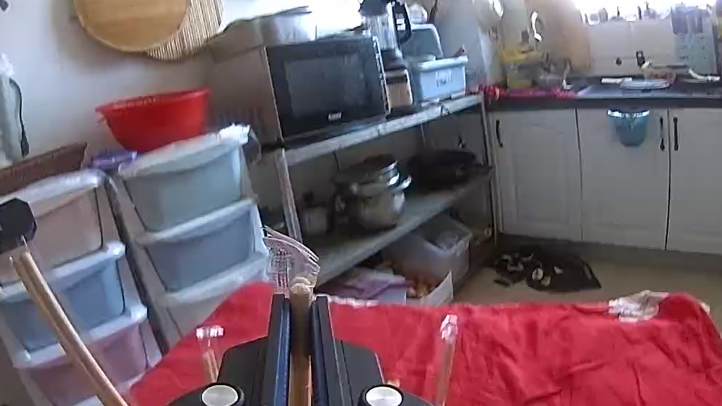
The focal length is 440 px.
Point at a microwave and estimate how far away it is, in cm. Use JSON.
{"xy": [321, 86], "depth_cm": 119.4}
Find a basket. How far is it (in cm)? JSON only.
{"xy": [60, 161], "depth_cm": 86.2}
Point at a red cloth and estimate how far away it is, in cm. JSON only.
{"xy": [649, 405], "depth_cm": 31.0}
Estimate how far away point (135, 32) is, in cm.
116.1
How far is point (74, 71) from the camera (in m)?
1.096
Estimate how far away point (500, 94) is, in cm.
175.1
